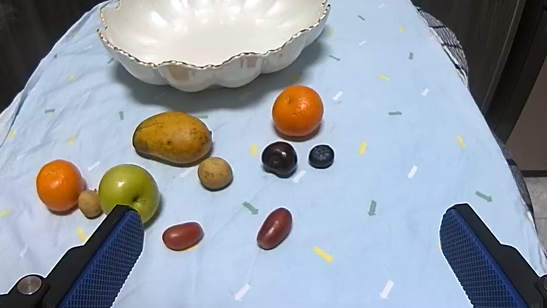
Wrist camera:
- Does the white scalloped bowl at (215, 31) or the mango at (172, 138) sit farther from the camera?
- The white scalloped bowl is the more distant one.
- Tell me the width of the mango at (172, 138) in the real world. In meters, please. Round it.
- Somewhere near 0.05 m.
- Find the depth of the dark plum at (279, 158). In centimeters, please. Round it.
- About 29 cm.
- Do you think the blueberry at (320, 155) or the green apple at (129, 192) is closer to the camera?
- The green apple is nearer.
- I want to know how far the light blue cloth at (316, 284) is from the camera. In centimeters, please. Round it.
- 22 cm.
